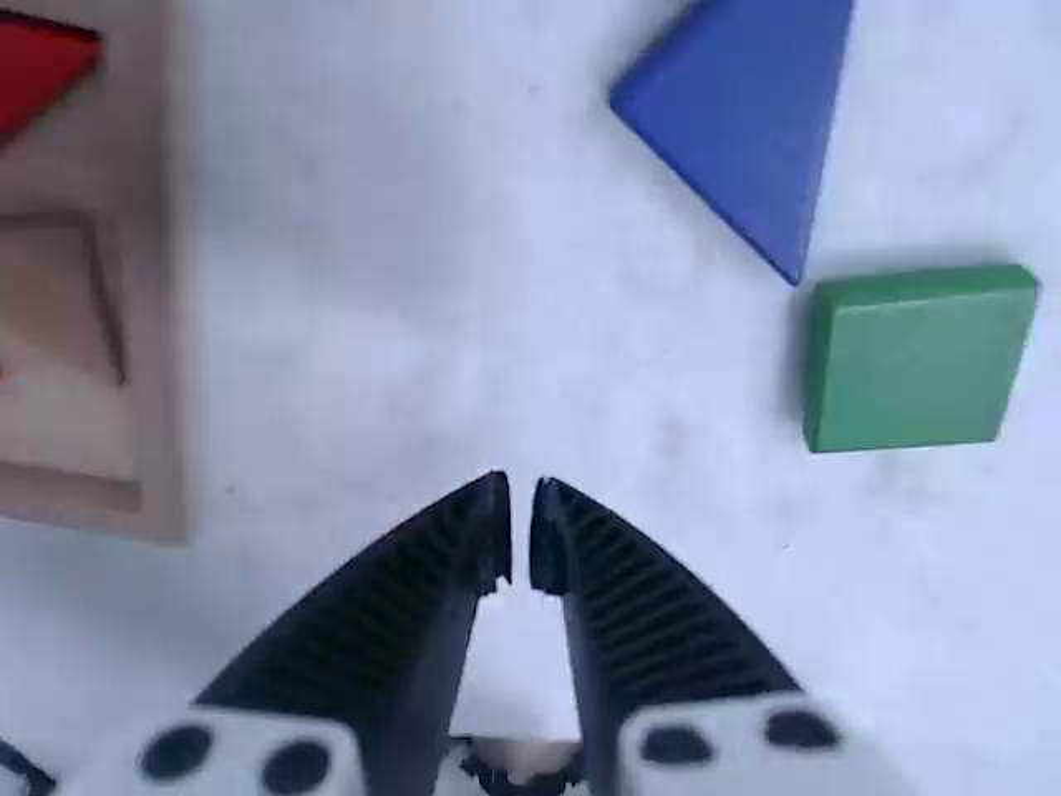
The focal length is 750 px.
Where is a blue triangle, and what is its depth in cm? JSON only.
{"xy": [746, 108], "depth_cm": 11.2}
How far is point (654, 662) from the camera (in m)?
0.088
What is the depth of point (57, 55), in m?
0.114
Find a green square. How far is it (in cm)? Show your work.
Location: (914, 357)
Opposite edges: (915, 269), (925, 445)
Apparent size = √((925 - 915)² + (445 - 269)²) = 176 px
Real size ≈ 3.4 cm
Depth = focal length × real size / apparent size = 750 × 3.4 / 176 = 14.5 cm
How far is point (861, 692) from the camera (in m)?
0.199
